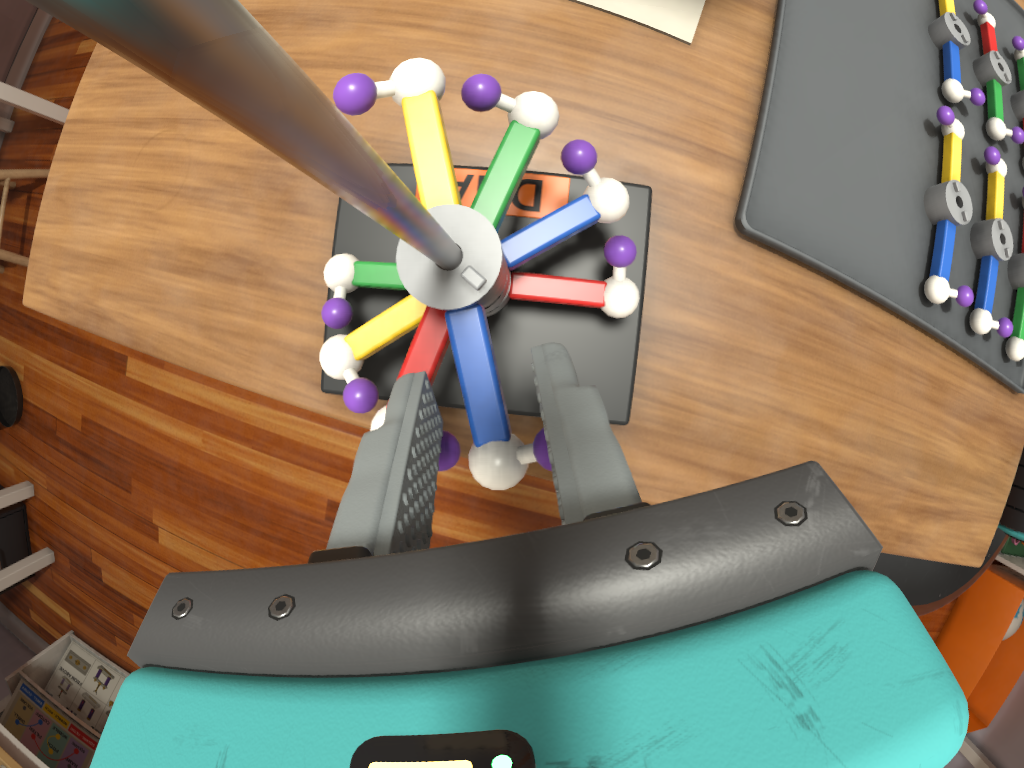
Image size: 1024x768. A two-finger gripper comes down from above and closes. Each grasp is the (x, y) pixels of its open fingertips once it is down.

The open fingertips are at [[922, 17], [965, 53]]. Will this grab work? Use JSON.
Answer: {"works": true}

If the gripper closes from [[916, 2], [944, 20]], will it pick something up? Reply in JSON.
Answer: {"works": false, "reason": "finger_hits_object"}

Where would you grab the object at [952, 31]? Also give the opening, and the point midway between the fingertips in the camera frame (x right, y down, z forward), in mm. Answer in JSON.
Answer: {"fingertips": [[926, 63], [964, 86]], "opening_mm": 47, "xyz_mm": [343, -244, 225]}

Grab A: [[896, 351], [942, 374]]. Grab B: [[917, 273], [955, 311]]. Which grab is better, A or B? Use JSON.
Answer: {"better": "B", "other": "misses"}

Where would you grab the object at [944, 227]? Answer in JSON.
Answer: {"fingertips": [[916, 225], [966, 235]]}

